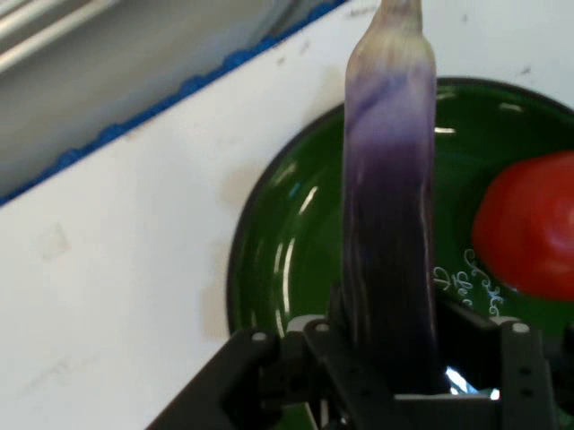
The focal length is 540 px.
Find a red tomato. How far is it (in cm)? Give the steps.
Pixel: (523, 228)
Opposite edges: (523, 161), (523, 291)
Span in pixels = 291 - 161 = 130 px
Physical span: about 6.1 cm
Distance from the camera = focal length * physical span / span in pixels = 540 * 6.1 / 130 = 25.3 cm
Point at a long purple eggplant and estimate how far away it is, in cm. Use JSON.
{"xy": [391, 69], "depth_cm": 14.4}
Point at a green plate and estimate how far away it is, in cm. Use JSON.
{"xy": [493, 124], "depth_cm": 28.6}
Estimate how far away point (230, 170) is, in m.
0.32
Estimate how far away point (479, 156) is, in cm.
29.5
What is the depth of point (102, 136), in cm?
33.7
